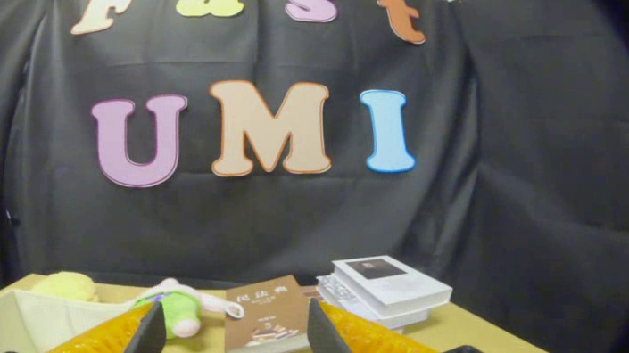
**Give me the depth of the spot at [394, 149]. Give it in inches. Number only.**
38.6

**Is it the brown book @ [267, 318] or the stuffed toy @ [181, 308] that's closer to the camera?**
stuffed toy

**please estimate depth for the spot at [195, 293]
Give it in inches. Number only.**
18.5

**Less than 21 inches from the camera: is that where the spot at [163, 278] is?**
Nope.

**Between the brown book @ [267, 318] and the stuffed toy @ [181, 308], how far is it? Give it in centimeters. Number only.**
15.9

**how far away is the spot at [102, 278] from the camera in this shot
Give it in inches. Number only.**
28.1

